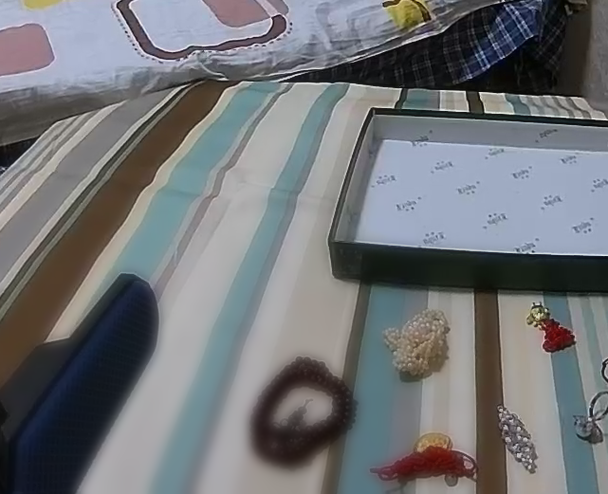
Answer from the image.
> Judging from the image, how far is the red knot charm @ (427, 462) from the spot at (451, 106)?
441 millimetres.
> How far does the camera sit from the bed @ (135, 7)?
835 millimetres.
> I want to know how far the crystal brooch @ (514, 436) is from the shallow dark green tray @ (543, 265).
127 millimetres.
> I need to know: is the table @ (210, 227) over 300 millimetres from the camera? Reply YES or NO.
YES.
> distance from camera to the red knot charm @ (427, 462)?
301 millimetres.
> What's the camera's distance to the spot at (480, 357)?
360 millimetres.
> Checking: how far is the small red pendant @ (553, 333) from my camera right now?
358 millimetres.
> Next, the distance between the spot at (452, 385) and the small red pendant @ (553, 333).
77 millimetres.
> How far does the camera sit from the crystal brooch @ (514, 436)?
311 millimetres.
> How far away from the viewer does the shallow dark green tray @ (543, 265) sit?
379 millimetres.
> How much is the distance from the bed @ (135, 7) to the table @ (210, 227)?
529 millimetres.
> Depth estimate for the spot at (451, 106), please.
629 millimetres.
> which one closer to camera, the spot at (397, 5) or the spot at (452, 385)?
The spot at (452, 385).
